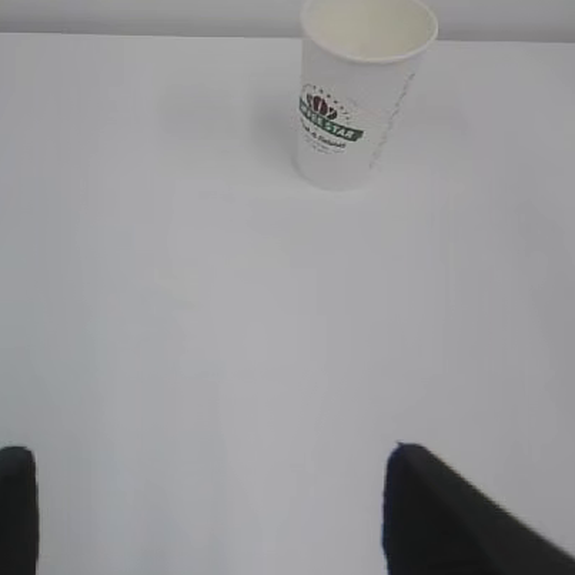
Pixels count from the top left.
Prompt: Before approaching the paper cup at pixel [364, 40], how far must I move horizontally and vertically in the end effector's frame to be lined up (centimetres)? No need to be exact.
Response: right by 11; up by 7

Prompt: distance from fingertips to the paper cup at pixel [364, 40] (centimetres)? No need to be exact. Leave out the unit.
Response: 45

